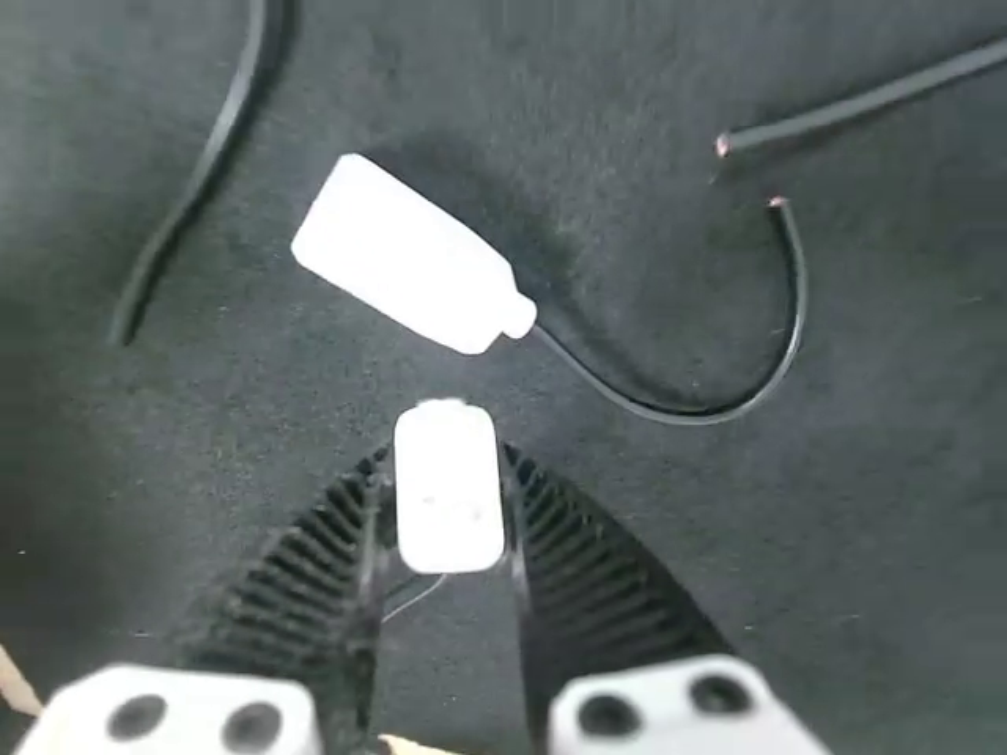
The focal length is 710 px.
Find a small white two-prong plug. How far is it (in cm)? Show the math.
Position in the image: (447, 485)
Edge pixels: (395, 488), (498, 484)
Size in pixels = sqrt((498 - 395)**2 + (488 - 484)**2) = 103 px
Real size ~ 1.7 cm
Depth = focal length * real size / size in pixels = 710 * 1.7 / 103 = 11.7 cm
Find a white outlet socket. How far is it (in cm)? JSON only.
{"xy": [413, 276], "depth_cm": 15.6}
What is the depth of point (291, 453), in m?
0.213
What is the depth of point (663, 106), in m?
0.163
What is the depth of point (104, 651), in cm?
25.6
